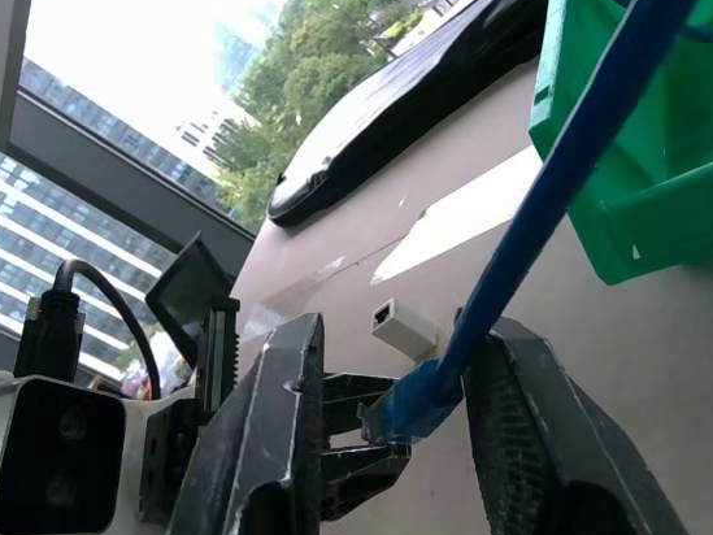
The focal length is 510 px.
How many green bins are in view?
Just one.
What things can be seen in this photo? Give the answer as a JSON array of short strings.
["blue cable with a plug", "small white coupler", "green plastic bin", "black gripper jaws", "black case", "black cable", "table", "window", "trees", "buildings"]
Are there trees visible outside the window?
Yes, there are.
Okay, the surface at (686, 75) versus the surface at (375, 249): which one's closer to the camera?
The surface at (686, 75).
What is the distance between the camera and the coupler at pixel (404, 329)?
~28.8cm.
